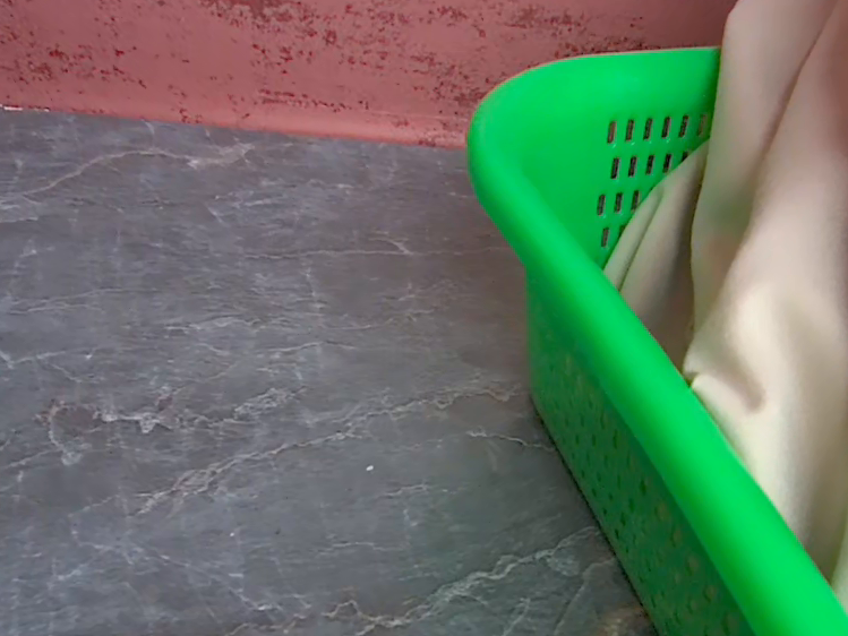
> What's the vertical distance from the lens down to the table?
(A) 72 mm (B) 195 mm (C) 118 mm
B
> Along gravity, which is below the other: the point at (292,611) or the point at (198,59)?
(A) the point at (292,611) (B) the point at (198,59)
A
